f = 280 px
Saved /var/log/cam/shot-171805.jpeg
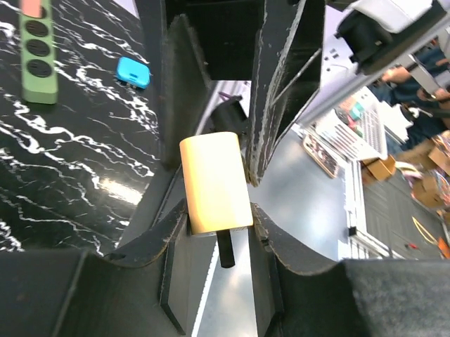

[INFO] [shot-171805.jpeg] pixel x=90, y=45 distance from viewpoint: 559 millimeters
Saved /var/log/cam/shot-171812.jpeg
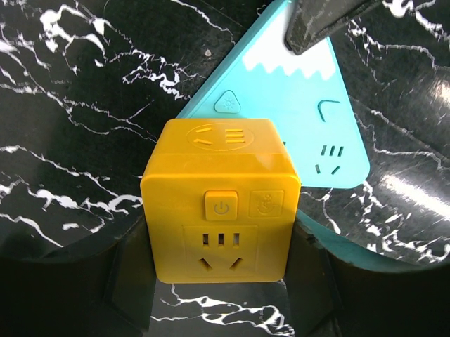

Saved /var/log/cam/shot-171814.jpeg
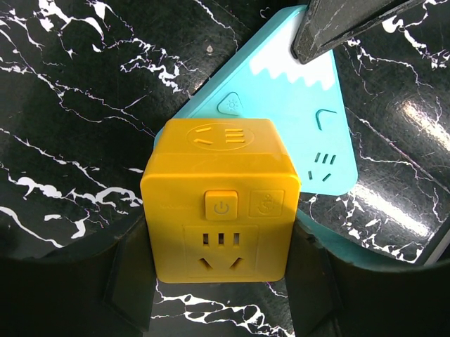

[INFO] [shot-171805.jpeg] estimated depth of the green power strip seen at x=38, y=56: 455 millimeters
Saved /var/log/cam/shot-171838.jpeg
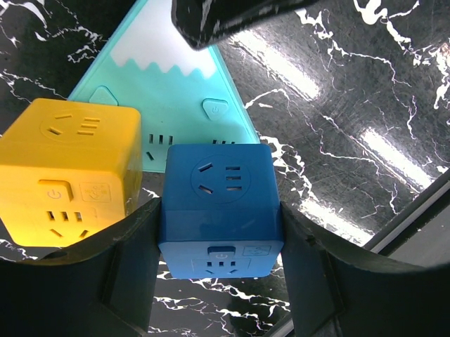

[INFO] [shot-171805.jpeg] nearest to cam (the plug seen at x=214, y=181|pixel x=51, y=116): the plug seen at x=214, y=181
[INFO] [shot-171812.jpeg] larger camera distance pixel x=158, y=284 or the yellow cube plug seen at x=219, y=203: pixel x=158, y=284
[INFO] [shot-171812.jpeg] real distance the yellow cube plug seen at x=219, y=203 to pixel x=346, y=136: 123 millimeters
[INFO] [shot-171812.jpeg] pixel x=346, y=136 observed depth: 183 millimeters
